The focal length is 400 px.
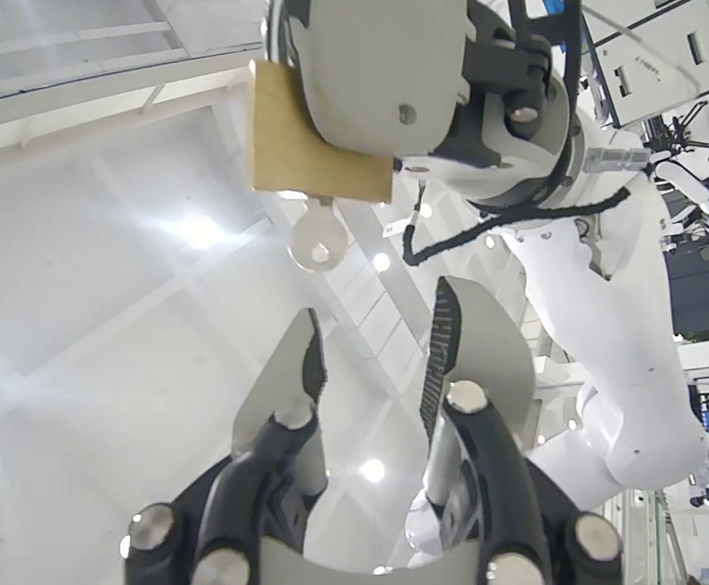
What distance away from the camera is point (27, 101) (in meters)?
2.153

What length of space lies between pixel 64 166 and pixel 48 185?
172mm

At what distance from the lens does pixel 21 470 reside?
205.2cm

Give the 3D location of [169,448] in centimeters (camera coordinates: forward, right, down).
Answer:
(262.9, -126.2, 106.9)

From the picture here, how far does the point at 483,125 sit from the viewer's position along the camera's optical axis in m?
0.133

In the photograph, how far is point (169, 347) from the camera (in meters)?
2.775

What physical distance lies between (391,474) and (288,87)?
4.282m

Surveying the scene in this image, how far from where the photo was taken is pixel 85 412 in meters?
2.339

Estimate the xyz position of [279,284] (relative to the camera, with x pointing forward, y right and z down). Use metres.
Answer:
(3.548, -0.652, -0.080)

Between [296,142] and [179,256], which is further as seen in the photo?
[179,256]

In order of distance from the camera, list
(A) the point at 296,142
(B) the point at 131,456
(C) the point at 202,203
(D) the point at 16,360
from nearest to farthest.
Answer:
(A) the point at 296,142 → (D) the point at 16,360 → (B) the point at 131,456 → (C) the point at 202,203

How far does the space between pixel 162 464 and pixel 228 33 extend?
3.790 m

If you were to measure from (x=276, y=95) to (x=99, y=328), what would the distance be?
288.6cm

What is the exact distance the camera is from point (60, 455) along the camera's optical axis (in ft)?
7.224

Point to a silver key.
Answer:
(315, 241)

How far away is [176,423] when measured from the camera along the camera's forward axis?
2699mm

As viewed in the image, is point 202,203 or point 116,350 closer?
point 116,350

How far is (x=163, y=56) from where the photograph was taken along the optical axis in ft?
10.646
